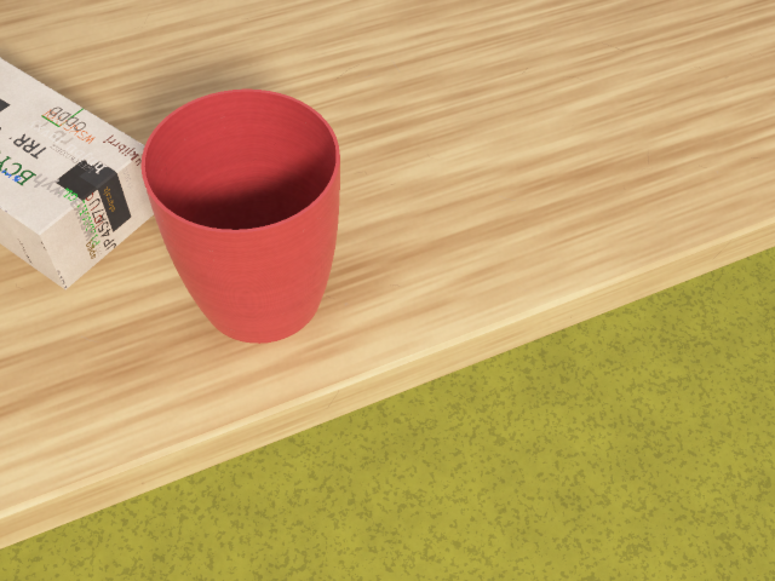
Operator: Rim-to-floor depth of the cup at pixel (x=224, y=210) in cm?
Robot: 8
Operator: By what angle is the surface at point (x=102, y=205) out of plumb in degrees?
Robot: 0
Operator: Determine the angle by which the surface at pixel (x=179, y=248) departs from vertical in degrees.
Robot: 2
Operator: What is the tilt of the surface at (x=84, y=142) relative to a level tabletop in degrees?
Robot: 0
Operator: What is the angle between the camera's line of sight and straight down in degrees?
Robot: 35
